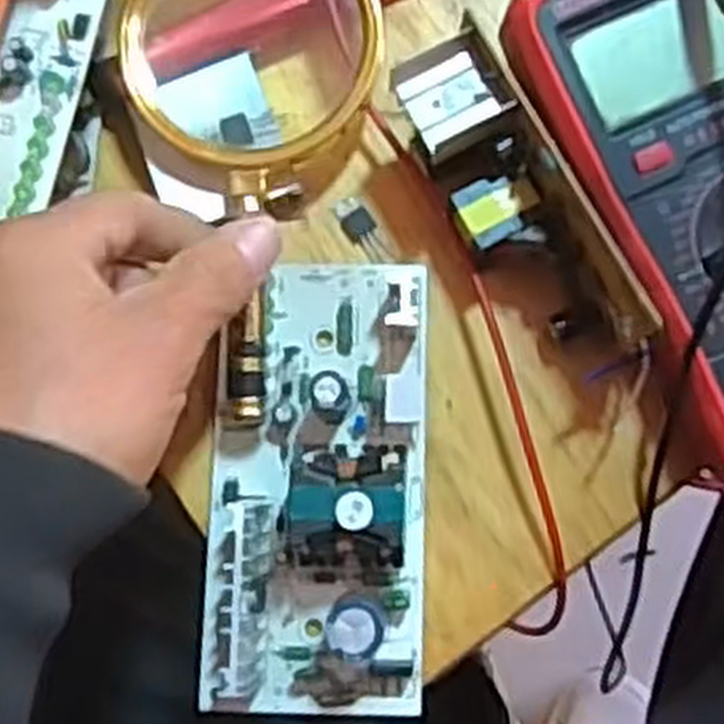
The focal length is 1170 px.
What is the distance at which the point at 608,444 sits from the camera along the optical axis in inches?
16.07

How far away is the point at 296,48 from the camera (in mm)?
430

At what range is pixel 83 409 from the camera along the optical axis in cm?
30.3

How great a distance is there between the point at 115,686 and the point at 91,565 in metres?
0.047

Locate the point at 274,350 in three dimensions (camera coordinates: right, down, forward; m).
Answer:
(-0.030, -0.005, 0.410)

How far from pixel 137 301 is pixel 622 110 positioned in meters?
0.167

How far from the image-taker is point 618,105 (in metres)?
0.372

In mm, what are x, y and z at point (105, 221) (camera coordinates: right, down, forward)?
(-76, -42, 349)

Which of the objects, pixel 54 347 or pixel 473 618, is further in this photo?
pixel 473 618

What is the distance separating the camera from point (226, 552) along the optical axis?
0.403 m

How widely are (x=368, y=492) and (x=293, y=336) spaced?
0.072m

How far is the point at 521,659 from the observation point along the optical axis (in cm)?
90.9

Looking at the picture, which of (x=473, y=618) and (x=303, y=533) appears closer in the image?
(x=303, y=533)

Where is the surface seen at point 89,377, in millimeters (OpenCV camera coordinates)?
(-69, 3, 306)

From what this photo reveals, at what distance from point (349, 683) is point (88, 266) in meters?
0.162

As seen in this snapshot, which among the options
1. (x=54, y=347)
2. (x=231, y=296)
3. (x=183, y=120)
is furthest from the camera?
(x=183, y=120)

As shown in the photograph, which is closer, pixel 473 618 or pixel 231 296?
pixel 231 296

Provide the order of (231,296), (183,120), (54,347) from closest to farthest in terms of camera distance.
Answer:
(54,347), (231,296), (183,120)

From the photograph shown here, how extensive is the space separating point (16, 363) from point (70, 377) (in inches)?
0.54

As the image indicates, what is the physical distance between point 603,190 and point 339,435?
0.397ft

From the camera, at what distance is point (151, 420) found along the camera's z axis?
0.317 meters

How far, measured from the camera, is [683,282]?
37.1cm

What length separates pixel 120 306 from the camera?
12.67 inches
